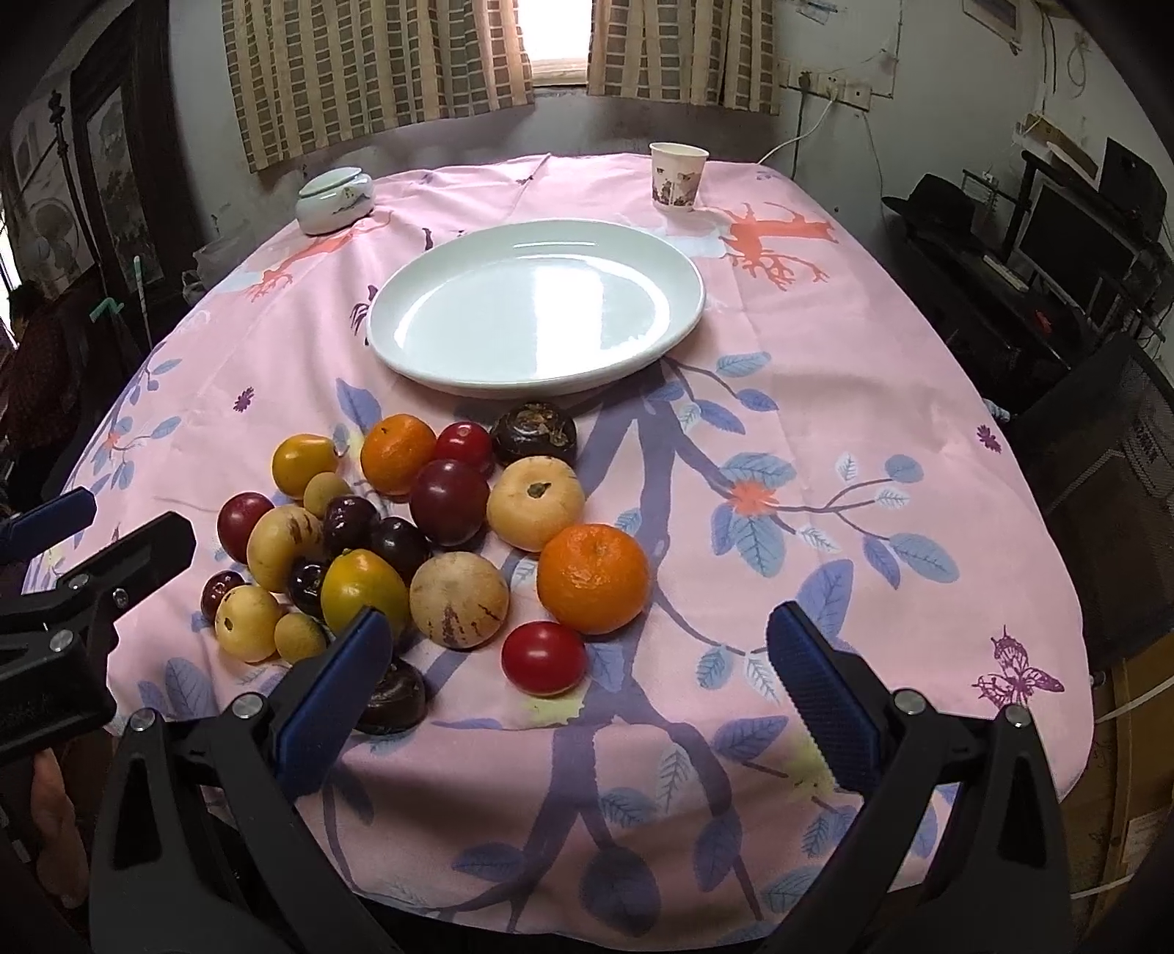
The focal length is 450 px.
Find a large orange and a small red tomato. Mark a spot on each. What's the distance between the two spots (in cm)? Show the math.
Large orange: at (593, 571), depth ≈ 16.9 cm
Small red tomato: at (544, 657), depth ≈ 16.0 cm
Gap across the image ≈ 3.7 cm
Depth gap = 16.9 − 16.0 = 0.9 cm
Distance = √(gap across the image² + depth gap²) = √(3.7² + 0.9²) = 3.8 cm
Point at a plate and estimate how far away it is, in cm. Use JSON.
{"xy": [552, 306], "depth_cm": 33.6}
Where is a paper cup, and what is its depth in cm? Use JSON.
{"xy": [679, 164], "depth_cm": 42.4}
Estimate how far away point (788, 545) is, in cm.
20.4
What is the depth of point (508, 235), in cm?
38.5
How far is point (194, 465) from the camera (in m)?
0.262
